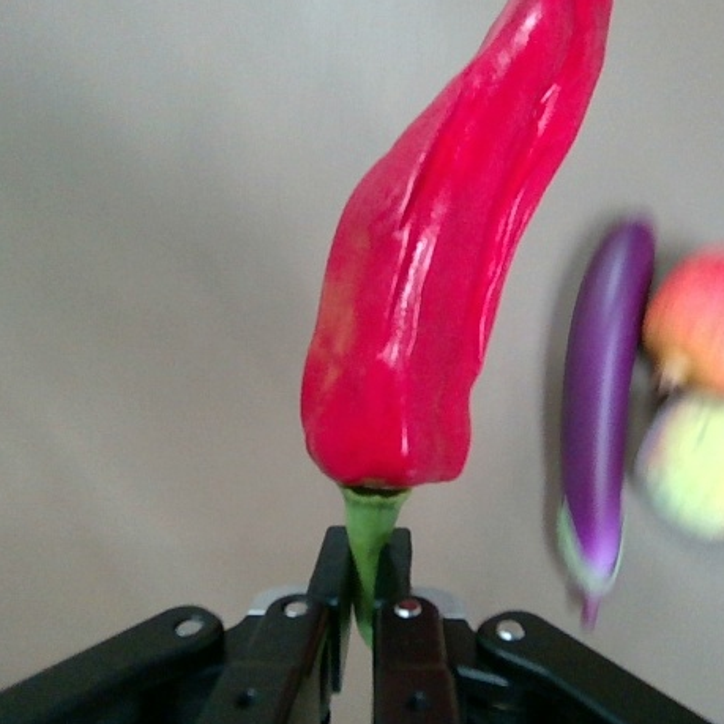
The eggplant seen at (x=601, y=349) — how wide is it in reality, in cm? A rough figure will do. 4
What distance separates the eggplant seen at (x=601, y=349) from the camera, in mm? 346
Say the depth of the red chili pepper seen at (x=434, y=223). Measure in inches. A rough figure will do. 4
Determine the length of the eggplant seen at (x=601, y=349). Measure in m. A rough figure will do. 0.22
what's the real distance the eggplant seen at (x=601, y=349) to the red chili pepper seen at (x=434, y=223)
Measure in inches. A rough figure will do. 10
